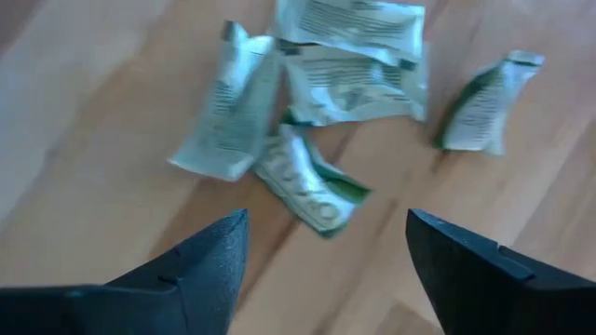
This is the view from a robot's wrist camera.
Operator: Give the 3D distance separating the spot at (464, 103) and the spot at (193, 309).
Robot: ~123 millimeters
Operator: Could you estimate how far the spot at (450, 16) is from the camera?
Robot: ~133 millimeters
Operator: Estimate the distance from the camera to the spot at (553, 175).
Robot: ~139 millimeters
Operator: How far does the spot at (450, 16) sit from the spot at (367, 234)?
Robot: ~104 millimeters
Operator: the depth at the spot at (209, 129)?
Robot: ~120 millimeters
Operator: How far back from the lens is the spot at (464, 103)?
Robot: ~124 millimeters
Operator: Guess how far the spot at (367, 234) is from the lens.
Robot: ~130 millimeters
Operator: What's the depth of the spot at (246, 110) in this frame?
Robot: ~120 millimeters
